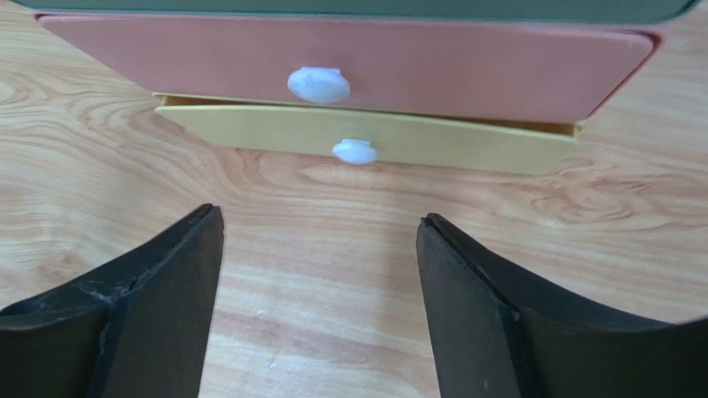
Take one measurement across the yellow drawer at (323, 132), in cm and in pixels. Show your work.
True span ≈ 18.3 cm
Edge pixels: (173, 121), (571, 151)
Apparent span = √((571 − 173)² + (151 − 121)²) = 399 px
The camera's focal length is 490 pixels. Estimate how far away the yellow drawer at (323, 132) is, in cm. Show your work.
Depth = focal length × true span / apparent span = 490 × 18.3 / 399 = 22.5 cm
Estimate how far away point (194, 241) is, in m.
0.12
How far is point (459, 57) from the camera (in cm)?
14.0
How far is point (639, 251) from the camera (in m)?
0.23
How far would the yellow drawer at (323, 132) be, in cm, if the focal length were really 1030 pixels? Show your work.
Depth = focal length × true span / apparent span = 1030 × 18.3 / 399 = 47.2 cm
